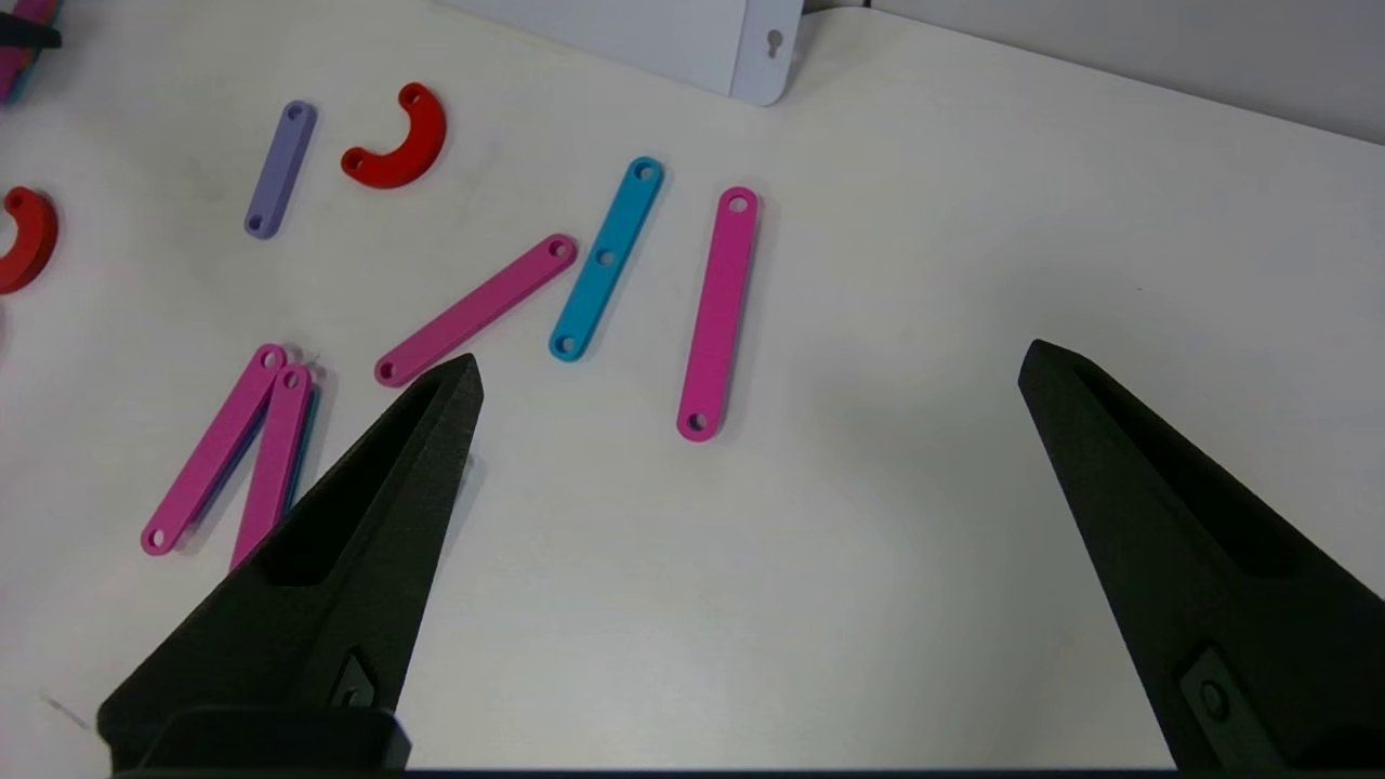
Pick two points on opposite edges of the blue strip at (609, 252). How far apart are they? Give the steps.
True size: about 12.0 cm
Edges: (561, 360), (651, 159)
Size in pixels = sqrt((651 - 561)^2 + (360 - 159)^2) = 220 px
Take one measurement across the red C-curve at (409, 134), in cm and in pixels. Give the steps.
True size: about 6.4 cm
Edges: (365, 184), (438, 102)
Size in pixels = sqrt((438 - 365)^2 + (184 - 102)^2) = 110 px
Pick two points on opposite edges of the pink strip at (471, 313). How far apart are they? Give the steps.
True size: about 13.2 cm
Edges: (378, 381), (573, 240)
Size in pixels = sqrt((573 - 378)^2 + (381 - 240)^2) = 241 px
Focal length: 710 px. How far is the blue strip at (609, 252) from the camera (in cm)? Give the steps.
Depth = focal length * true size / size in pixels = 710 * 12.0 / 220 = 38.7 cm
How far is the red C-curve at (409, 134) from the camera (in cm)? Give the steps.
Depth = focal length * true size / size in pixels = 710 * 6.4 / 110 = 41.3 cm
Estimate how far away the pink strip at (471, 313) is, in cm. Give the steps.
Depth = focal length * true size / size in pixels = 710 * 13.2 / 241 = 38.9 cm
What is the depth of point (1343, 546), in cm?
29.9
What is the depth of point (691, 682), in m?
0.329
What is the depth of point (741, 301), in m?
0.357
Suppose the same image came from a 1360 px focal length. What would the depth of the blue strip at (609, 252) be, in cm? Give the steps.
Depth = focal length * true size / size in pixels = 1360 * 12.0 / 220 = 74.2 cm
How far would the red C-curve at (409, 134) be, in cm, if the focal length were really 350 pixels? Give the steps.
Depth = focal length * true size / size in pixels = 350 * 6.4 / 110 = 20.4 cm
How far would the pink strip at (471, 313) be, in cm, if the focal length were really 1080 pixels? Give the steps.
Depth = focal length * true size / size in pixels = 1080 * 13.2 / 241 = 59.2 cm
